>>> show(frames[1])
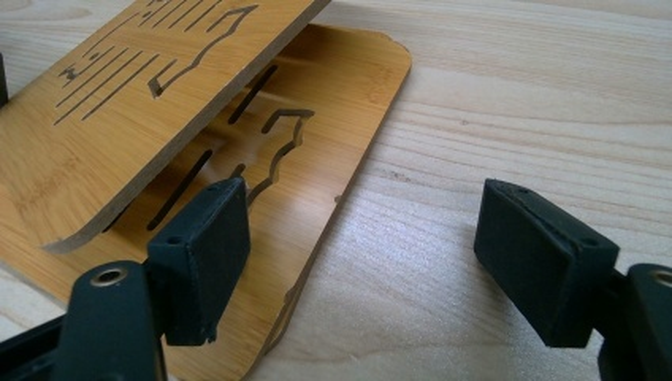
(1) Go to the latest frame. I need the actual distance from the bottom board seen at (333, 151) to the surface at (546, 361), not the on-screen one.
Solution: 8.6 cm
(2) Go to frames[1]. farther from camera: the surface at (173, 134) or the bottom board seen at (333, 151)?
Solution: The bottom board seen at (333, 151)
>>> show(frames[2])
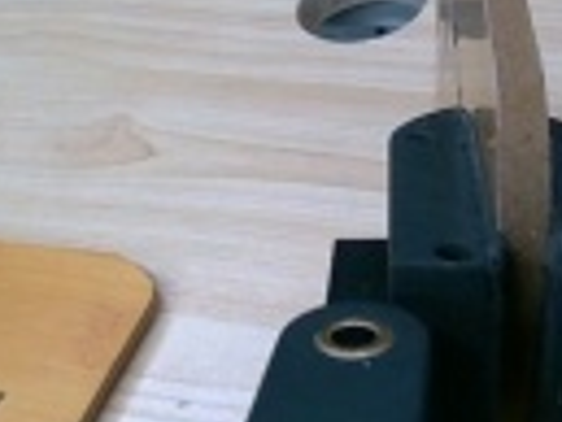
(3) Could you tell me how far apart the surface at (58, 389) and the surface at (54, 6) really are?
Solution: 20.2 cm
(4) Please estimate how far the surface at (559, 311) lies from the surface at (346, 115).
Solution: 23.9 cm
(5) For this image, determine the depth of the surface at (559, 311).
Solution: 7.8 cm
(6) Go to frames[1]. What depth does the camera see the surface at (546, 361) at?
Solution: 8.9 cm
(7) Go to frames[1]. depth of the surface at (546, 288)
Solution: 6.8 cm
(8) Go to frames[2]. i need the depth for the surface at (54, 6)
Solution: 40.4 cm
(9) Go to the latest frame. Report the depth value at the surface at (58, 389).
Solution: 25.5 cm
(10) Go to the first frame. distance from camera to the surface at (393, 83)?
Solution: 13.4 cm
